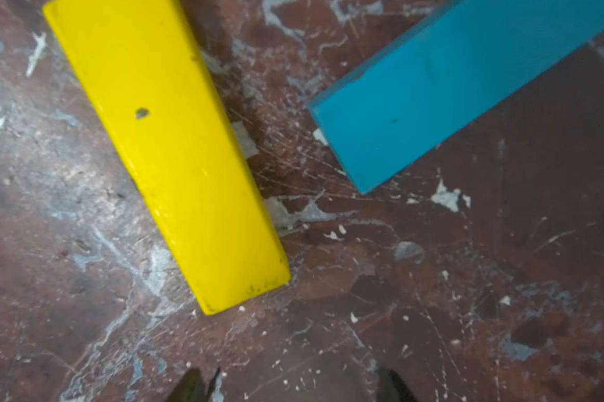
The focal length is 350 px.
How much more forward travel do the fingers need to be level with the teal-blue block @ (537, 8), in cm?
4.3 centimetres

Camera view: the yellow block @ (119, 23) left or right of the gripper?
left

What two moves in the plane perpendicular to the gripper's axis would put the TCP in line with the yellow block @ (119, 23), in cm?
left 4.2 centimetres / up 8.2 centimetres

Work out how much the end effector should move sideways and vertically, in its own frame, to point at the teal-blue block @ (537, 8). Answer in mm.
right 67 millimetres / up 85 millimetres

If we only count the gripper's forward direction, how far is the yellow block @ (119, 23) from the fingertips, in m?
0.030 metres

